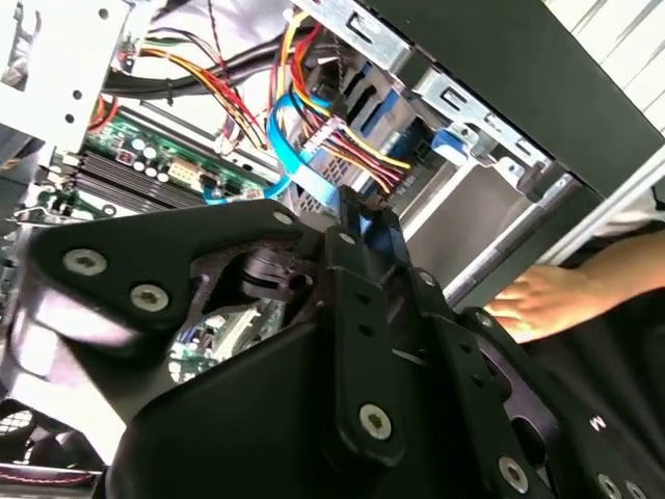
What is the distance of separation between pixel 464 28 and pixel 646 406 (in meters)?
0.69

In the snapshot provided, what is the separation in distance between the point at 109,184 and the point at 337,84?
0.19 metres

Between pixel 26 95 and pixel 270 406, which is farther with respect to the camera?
pixel 26 95

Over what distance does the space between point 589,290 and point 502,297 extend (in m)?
0.10

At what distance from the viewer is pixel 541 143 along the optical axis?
179mm

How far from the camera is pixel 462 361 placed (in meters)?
0.09

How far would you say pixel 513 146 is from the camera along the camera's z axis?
0.601ft

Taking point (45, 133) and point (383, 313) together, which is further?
point (45, 133)

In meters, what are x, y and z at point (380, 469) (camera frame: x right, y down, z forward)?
(0.007, 0.033, 0.060)

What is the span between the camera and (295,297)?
114mm

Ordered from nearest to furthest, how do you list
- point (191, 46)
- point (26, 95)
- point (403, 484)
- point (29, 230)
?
point (403, 484) < point (26, 95) < point (191, 46) < point (29, 230)

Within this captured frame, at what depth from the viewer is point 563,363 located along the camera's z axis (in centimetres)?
69.0

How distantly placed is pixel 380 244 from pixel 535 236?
11.2 cm

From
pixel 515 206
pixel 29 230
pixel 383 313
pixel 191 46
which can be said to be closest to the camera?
pixel 383 313

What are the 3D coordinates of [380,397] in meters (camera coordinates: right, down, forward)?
(0.008, 0.025, 0.070)

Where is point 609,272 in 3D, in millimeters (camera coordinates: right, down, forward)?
(323, 29, 472)

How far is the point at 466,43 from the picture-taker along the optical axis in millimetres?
147

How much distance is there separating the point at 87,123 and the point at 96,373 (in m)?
0.12

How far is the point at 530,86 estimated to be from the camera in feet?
0.53

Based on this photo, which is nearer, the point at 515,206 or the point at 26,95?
the point at 26,95

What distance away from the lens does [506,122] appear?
0.575 ft

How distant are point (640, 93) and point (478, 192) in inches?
9.18

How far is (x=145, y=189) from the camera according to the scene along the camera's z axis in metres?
0.32
